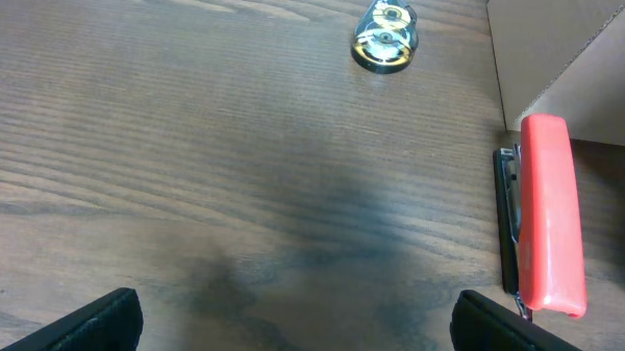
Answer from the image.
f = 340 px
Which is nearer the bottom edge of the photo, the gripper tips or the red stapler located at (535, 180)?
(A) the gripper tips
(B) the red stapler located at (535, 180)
(A) the gripper tips
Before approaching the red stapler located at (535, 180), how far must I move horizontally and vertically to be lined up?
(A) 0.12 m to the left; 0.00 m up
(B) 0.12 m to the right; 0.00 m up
(B) 0.12 m to the right; 0.00 m up
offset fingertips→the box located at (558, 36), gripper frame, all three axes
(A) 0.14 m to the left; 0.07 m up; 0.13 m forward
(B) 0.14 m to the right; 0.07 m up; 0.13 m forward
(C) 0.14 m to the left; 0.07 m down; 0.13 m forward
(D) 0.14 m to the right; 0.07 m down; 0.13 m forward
(B) 0.14 m to the right; 0.07 m up; 0.13 m forward
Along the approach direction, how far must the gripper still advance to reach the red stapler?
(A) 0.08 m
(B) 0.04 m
(A) 0.08 m
